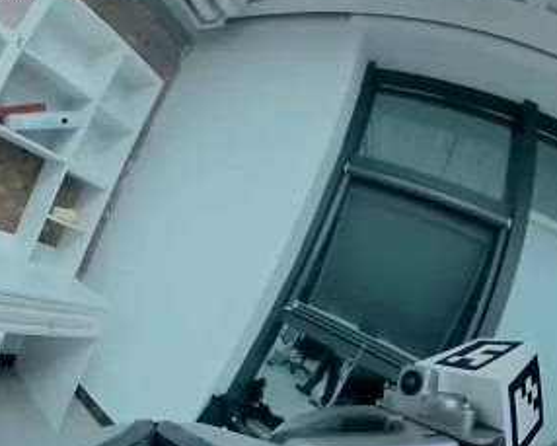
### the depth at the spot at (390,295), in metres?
around 1.508 metres

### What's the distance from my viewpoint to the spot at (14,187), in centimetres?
around 105.6 centimetres

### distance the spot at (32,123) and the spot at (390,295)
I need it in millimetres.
around 1775 millimetres

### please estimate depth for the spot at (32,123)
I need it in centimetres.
around 86.3 centimetres

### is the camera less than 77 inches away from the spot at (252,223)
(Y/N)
Y

